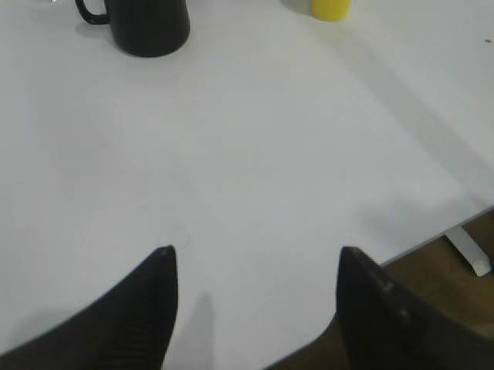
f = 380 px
The up/down move of the end effector in its own frame that lines it up with the handle at (91, 18) is 3.2 inches up.
The sideways correction needed to align the end effector with the handle at (91, 18) is 7.0 inches left.
The handle at (91, 18) is at a depth of 16.8 inches.
